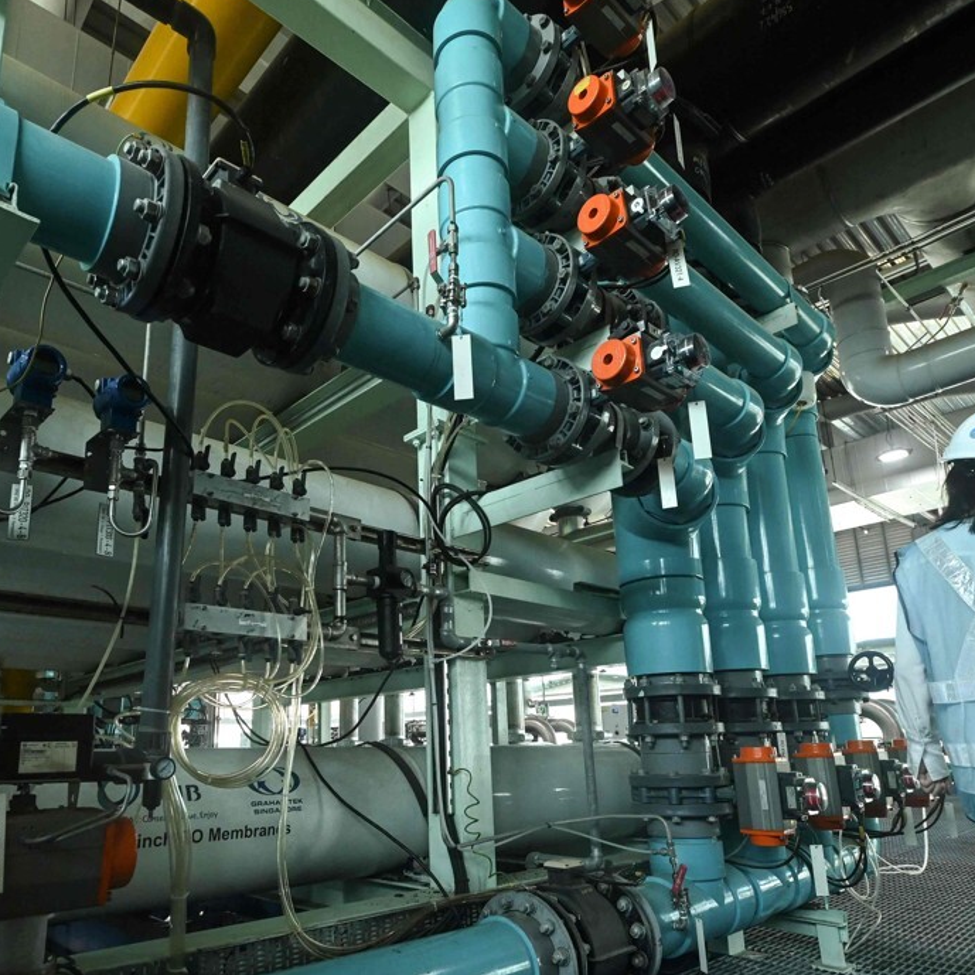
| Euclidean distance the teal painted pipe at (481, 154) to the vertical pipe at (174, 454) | 120 centimetres. |
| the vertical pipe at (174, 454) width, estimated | 6 centimetres. |
